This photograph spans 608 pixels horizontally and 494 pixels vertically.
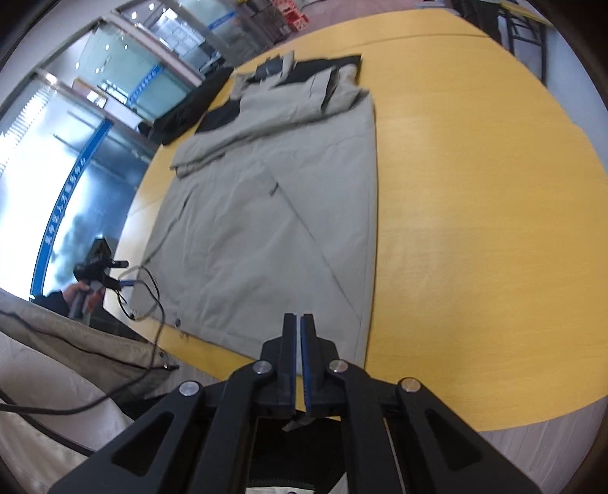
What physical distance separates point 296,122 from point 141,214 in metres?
0.637

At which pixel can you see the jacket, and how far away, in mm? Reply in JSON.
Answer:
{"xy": [265, 209], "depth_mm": 334}

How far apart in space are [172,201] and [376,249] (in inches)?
20.56

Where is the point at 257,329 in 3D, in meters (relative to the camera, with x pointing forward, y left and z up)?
(0.276, 0.047, -0.084)

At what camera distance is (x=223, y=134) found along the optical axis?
45.9 cm

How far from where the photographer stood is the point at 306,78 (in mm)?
413

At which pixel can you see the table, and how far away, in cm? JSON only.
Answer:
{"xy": [474, 227], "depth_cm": 18.7}

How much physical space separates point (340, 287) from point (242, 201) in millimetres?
219

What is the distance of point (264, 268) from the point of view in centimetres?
29.9

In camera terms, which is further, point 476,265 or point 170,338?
point 170,338

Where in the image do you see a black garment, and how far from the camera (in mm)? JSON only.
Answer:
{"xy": [189, 110], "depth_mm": 666}

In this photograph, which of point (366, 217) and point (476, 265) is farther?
point (366, 217)

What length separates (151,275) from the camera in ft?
1.551

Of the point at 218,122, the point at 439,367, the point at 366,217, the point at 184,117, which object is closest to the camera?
the point at 439,367

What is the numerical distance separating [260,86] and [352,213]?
527mm

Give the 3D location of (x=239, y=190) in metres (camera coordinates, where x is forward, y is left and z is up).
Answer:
(0.377, 0.096, 0.120)

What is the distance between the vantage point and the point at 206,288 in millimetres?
345

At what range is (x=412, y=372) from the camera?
180mm

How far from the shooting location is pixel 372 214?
0.818 feet

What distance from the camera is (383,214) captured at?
0.808 ft
